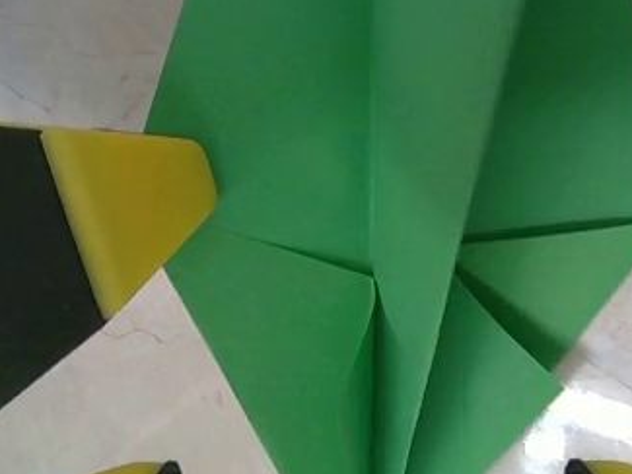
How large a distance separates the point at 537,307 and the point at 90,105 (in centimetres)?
15.2

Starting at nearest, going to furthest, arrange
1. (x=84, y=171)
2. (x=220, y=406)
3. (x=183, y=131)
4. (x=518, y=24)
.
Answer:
(x=84, y=171) → (x=518, y=24) → (x=183, y=131) → (x=220, y=406)

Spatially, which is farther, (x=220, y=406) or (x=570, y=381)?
(x=220, y=406)

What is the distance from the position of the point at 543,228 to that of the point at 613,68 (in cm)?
3.6

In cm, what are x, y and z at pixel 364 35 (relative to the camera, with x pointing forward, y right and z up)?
(16.0, 1.0, 4.3)

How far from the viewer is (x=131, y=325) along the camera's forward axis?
0.252 metres

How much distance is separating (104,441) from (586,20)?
0.698 feet

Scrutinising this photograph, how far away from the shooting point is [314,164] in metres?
0.174

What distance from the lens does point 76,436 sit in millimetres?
282

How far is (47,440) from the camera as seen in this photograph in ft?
0.964

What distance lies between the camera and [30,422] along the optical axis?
0.298 metres

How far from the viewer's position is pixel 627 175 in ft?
0.499

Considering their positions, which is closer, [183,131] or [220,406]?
[183,131]

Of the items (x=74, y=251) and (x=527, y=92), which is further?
(x=527, y=92)

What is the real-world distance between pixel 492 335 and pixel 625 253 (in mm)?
35

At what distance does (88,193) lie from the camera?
0.135 metres

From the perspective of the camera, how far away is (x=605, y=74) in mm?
149

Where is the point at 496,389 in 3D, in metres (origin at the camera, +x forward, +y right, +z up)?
(0.177, 0.042, -0.035)

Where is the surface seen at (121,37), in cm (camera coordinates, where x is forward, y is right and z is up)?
(23.0, -5.8, 6.0)

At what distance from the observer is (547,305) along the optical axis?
0.549 ft

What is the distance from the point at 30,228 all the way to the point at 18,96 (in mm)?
148

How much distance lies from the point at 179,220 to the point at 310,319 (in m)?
0.050

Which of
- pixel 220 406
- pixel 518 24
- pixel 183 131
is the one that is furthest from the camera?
pixel 220 406
